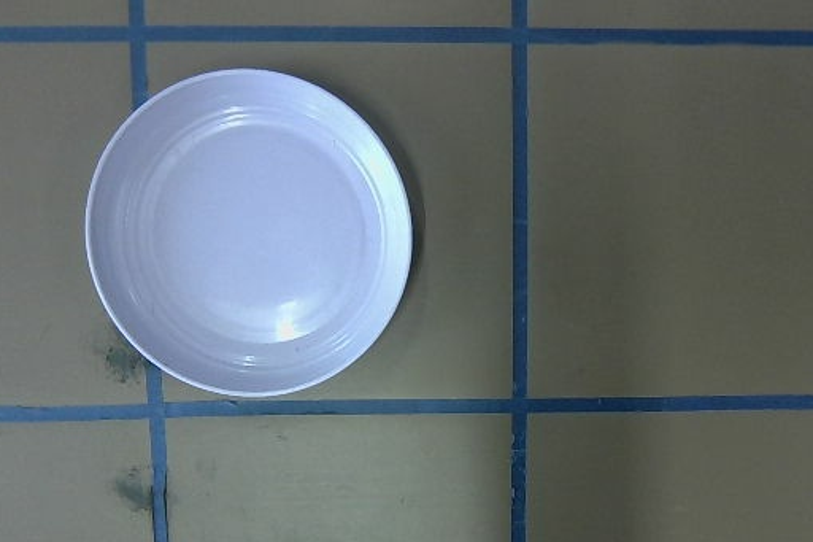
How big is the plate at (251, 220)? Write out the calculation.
True size: about 19.8 cm
Edges: (248, 70), (248, 394)
Size in the image = 394 - 70 = 324 px
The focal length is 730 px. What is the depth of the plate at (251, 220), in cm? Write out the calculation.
Distance from the camera = focal length * true size / size in the image = 730 * 19.8 / 324 = 44.6 cm
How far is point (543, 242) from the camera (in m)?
0.481
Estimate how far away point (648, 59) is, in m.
0.471
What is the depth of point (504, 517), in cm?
49.9
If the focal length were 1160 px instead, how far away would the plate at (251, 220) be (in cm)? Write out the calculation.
Distance from the camera = focal length * true size / size in the image = 1160 * 19.8 / 324 = 70.9 cm
